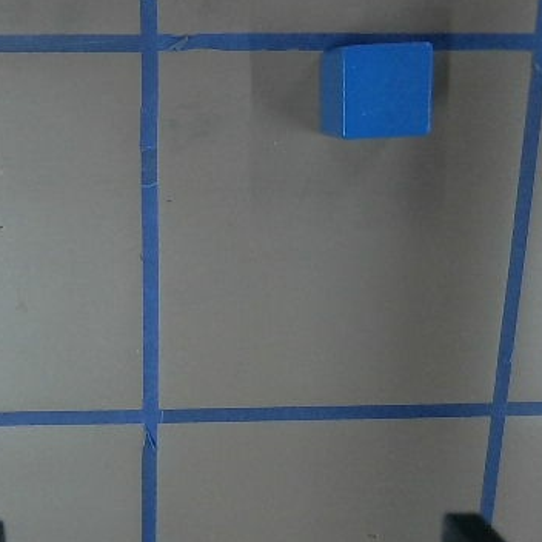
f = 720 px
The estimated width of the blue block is 6 cm.
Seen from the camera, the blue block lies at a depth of 39 cm.
